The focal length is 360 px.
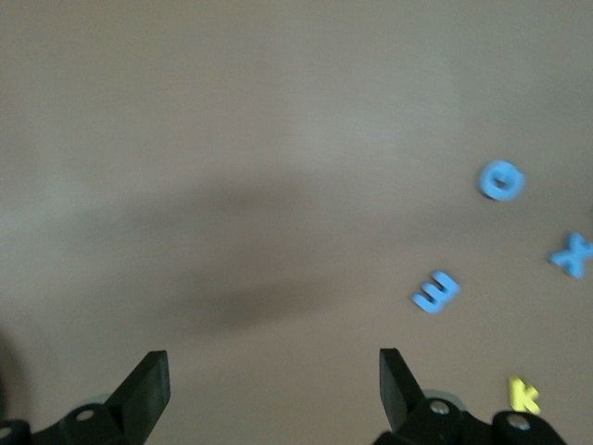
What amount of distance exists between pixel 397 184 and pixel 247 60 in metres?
0.163

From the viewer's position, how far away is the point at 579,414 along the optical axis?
340 millimetres

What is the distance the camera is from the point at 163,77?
11.73 inches

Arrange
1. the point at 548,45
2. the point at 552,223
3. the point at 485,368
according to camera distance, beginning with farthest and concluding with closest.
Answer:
the point at 485,368
the point at 552,223
the point at 548,45

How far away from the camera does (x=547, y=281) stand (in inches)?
12.58

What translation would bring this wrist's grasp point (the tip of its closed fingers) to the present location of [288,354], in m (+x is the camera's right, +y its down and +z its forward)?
(0.002, 0.063, 0.172)

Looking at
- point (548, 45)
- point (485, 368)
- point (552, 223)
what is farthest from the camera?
point (485, 368)

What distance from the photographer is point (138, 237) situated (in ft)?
1.052

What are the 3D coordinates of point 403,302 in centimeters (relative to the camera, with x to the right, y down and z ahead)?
(9.6, 7.2, 32.6)

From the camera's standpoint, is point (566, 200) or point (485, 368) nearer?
point (566, 200)

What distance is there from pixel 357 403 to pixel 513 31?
1.159 feet

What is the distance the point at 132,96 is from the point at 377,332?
299 millimetres

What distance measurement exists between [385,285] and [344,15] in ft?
0.755

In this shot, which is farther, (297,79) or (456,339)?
(456,339)

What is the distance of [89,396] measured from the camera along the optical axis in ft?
1.140

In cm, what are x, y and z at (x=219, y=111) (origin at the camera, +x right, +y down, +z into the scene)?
(-6.7, -9.5, 30.2)

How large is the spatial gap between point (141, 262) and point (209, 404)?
15.3cm

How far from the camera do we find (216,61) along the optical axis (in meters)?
0.295

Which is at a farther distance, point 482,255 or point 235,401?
point 235,401

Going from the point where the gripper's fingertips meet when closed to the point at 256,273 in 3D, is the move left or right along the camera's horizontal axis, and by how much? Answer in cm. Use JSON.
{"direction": "left", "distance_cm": 2.7}

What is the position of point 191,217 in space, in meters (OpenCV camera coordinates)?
(-0.095, -0.006, 0.317)

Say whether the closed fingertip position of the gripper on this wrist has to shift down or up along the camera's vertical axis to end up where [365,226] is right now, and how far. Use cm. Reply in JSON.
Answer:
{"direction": "up", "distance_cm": 5.7}

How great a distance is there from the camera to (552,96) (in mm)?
294

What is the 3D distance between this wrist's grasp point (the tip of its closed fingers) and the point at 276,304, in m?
0.165

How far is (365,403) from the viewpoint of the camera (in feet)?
1.124

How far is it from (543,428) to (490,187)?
24.6 cm

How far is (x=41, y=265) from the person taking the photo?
0.327 meters
